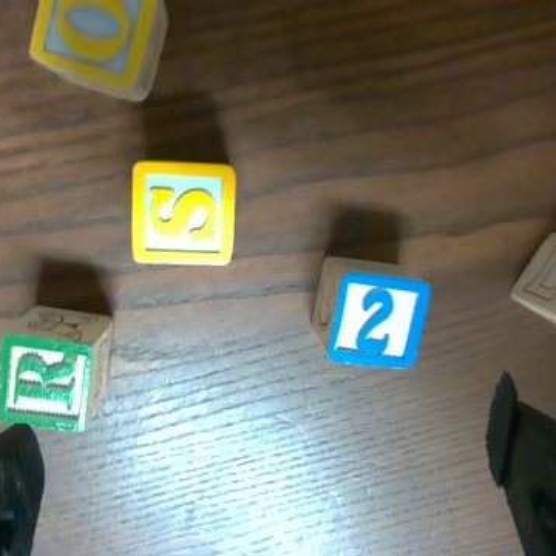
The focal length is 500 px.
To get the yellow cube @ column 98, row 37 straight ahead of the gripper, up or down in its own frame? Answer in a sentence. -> In the gripper frame, the vertical direction toward the yellow cube @ column 98, row 37 is up.
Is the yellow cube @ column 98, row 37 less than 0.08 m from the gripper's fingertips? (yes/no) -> No.
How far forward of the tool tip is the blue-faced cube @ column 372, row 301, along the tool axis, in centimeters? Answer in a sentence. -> To be level with the blue-faced cube @ column 372, row 301, the gripper must still advance 7.0 cm.
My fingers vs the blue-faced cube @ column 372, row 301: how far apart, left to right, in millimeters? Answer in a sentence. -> Laterally, the blue-faced cube @ column 372, row 301 lies away from the gripper tips by 37 mm right.
